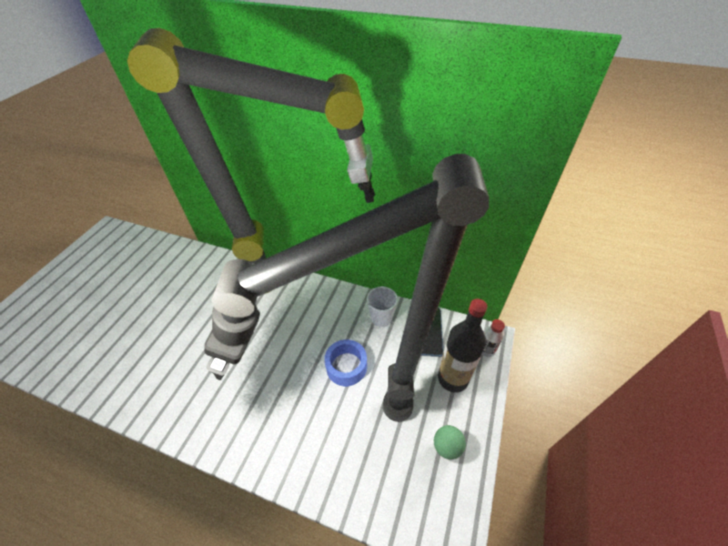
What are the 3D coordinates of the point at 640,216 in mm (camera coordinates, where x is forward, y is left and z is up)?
(2370, -1720, 354)

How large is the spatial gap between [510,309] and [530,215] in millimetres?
931

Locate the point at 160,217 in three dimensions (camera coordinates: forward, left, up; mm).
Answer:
(2459, 1314, 356)

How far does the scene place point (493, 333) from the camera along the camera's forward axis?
0.896 meters

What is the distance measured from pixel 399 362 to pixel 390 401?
184 millimetres

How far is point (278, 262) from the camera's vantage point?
1.531 ft

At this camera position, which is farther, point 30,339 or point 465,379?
point 30,339

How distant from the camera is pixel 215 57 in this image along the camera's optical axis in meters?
0.673

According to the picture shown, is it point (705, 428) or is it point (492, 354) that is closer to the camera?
point (705, 428)

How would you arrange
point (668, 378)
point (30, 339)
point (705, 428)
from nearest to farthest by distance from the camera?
point (705, 428)
point (668, 378)
point (30, 339)

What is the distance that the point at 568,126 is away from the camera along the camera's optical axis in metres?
0.903

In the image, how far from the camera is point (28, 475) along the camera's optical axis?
1.477 metres

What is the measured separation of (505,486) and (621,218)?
1819mm

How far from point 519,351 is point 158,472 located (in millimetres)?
1602

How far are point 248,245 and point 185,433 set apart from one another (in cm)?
45.9

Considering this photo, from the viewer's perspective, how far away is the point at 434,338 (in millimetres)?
993

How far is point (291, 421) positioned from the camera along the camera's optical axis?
868 mm

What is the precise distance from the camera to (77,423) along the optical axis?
1.604 m

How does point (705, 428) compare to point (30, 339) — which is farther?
point (30, 339)

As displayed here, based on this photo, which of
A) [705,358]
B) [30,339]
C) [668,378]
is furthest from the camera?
[30,339]

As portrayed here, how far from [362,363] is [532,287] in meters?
1.443

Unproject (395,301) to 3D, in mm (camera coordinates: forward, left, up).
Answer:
(983, -81, -74)

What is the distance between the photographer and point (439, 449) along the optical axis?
78.0cm
